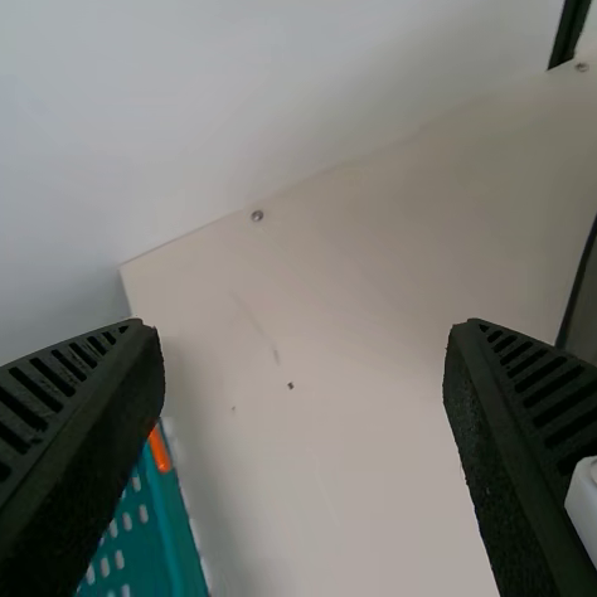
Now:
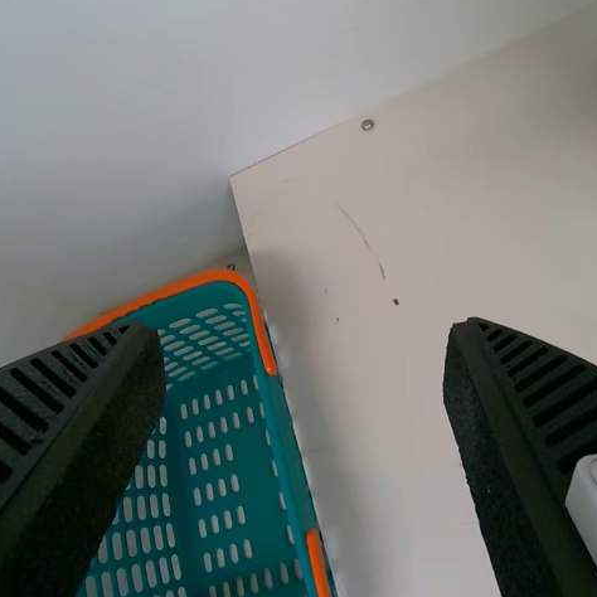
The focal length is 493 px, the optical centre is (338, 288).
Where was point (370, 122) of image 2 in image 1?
[260, 214]
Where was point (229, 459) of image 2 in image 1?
[120, 567]
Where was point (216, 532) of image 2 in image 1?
out of view
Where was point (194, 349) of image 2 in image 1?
hidden
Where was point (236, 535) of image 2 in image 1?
out of view
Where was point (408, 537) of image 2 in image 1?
out of view
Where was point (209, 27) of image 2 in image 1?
[97, 129]
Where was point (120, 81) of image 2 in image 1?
[0, 177]
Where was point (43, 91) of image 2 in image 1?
out of view
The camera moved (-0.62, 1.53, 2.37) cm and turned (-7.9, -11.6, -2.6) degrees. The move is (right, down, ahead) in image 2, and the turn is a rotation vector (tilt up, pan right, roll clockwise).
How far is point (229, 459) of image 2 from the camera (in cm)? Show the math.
In image 1: (120, 567)
Lens distortion: small
With the camera's turn undone = (120, 567) rotated by (7.9, 11.6, 2.6) degrees = (231, 462)
Shift in y = 462 - 459 = 3 px, too small to triangulate
Depth ≈ 59.5 cm
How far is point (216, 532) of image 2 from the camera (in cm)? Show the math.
In image 1: out of view, so can't triangulate
Depth ≈ 56.5 cm
